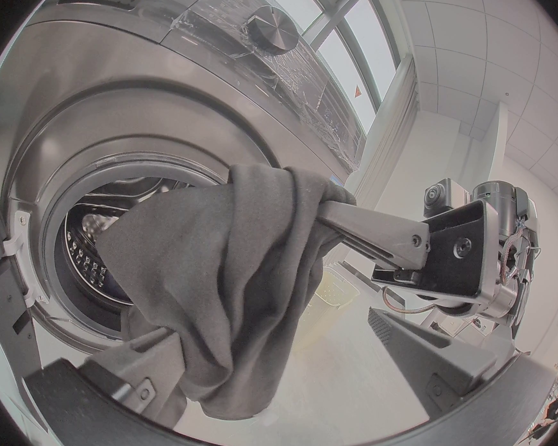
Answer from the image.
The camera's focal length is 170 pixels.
How far is the spot at (402, 119) from the spot at (435, 160) (meters)? Just the number.
Answer: 0.82
How far is the spot at (398, 160) from the spot at (402, 97) (meters)? Just the number.
Answer: 0.96
How far is the spot at (239, 83) from the spot at (370, 226) (meters)? Just the number.
Answer: 0.18
what is distance of the spot at (402, 97) to the camera
Measure in meters. Just the number.
Answer: 1.37
Tell me how far into the scene the spot at (398, 160) sits, measured from the camera. Measure in meters. Just the number.
Answer: 2.08
If I'm looking through this camera, how far away is the spot at (370, 226) (meters)? Just the number.
Answer: 0.09
Which is the more distant of the spot at (435, 160) and the spot at (239, 83)?
Answer: spot at (435, 160)
Which is nearer to us in this shot, the spot at (389, 172) or the spot at (402, 119)?
Answer: spot at (402, 119)
